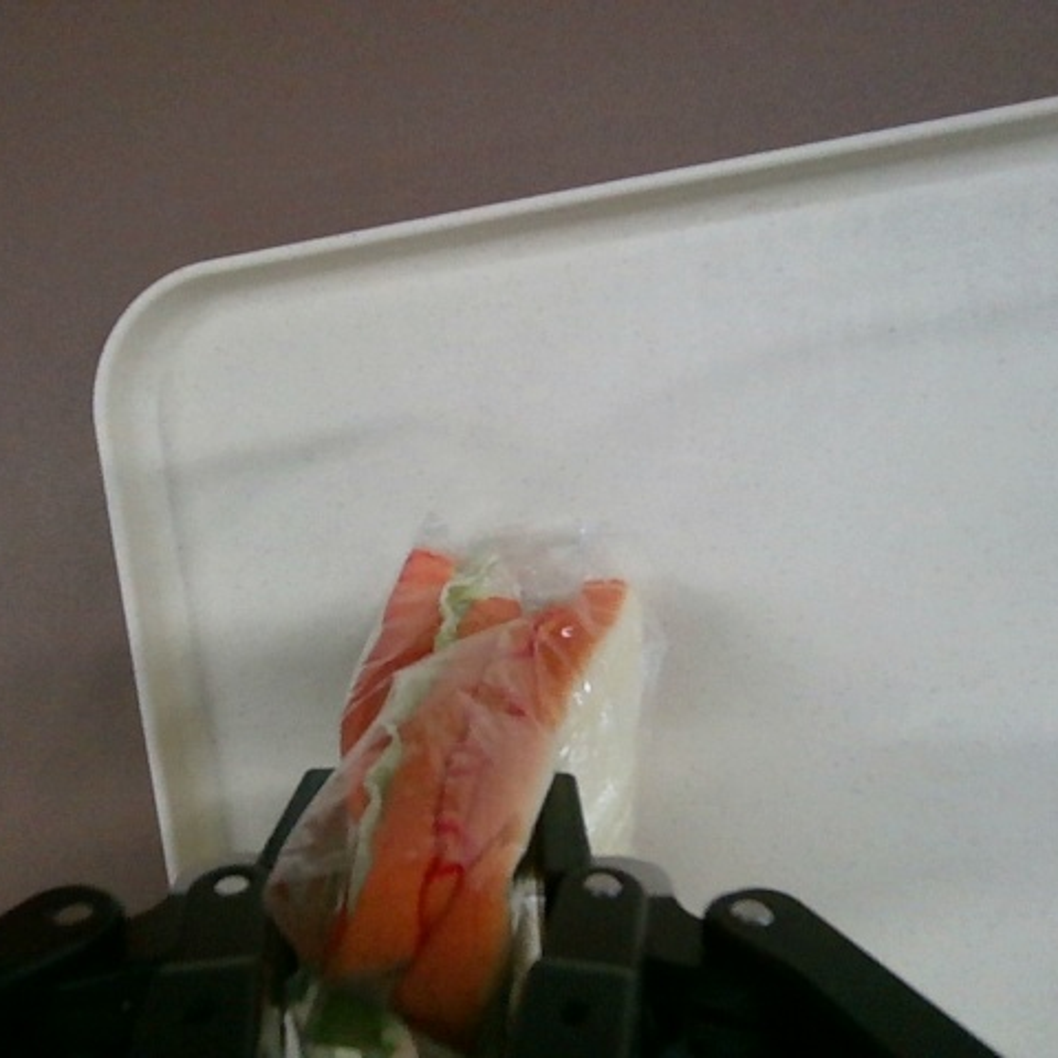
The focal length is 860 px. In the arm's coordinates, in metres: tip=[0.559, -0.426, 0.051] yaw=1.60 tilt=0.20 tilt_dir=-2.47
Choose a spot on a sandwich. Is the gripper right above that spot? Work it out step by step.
Sandwich: pixel (468, 750)
Where the gripper would land: (443, 814)
Error right in the picture ≈ 0.010 m
Error up in the picture ≈ 0.019 m
Picture right, in the arm's axes = (cos(yaw), sin(yaw)) = (cos(1.60), sin(1.60)) = (-0.029, 1.000)
Picture up, in the arm's axes = (-sin(yaw), cos(yaw)) = (-1.000, -0.029)
Move = error right × picture right + error up × picture up = 0.010 × (-0.029, 1.000) + 0.019 × (-1.000, -0.029) = (-0.019, 0.009) m
Target = tip + move = (0.559, -0.426) + (-0.019, 0.009) = (0.540, -0.417) m
Distance to move = √((-0.019)² + 0.009²) = 0.021 m
Lined up (within 0.02 m)? 0.021 ≥ 0.02, so no
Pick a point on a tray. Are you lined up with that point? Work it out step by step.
Tray: pixel (851, 441)
Where the gripper would land: (443, 814)
Error right in the picture ≈ 0.088 m
Error up in the picture ≈ 0.073 m
Picture right, in the arm's axes = (cos(yaw), sin(yaw)) = (cos(1.60), sin(1.60)) = (-0.029, 1.000)
Picture up, in the arm's axes = (-sin(yaw), cos(yaw)) = (-1.000, -0.029)
Move = error right × picture right + error up × picture up = 0.088 × (-0.029, 1.000) + 0.073 × (-1.000, -0.029) = (-0.076, 0.086) m
Target = tip + move = (0.559, -0.426) + (-0.076, 0.086) = (0.483, -0.340) m
Distance to move = √((-0.076)² + 0.086²) = 0.115 m
Lined up (within 0.02 m)? 0.115 ≥ 0.02, so no
